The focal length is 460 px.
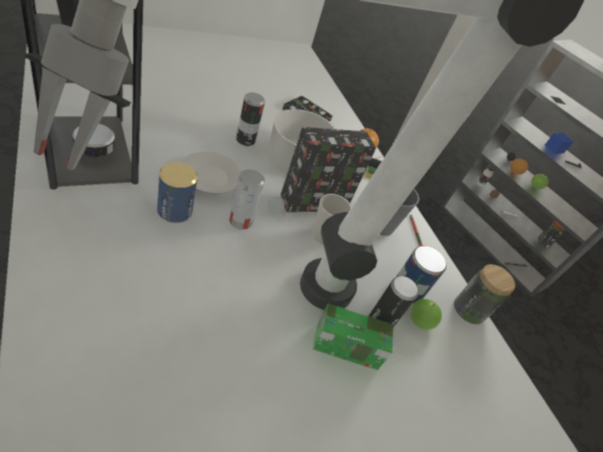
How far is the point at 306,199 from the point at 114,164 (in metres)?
0.435

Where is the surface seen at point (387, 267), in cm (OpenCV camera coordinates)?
(19.5, 9.5, 104.0)

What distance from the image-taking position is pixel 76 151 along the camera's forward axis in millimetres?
607

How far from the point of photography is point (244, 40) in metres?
1.628

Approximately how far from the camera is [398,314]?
844mm

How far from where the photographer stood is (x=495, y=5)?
52.9 cm

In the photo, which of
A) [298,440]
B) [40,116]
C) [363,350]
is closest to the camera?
[40,116]

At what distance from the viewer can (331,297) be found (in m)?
0.894

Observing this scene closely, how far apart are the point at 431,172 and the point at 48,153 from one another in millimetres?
2214

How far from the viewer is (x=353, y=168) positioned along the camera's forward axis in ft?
3.364

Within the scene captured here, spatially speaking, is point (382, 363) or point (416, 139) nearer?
point (416, 139)

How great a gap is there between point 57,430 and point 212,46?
126.0 centimetres

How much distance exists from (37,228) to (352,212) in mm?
591

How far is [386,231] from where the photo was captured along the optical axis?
1.097 meters

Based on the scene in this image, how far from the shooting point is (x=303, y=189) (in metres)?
1.035

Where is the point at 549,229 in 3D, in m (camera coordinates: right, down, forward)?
(1.133, 0.015, 2.095)

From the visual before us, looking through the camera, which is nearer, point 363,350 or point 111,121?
point 363,350
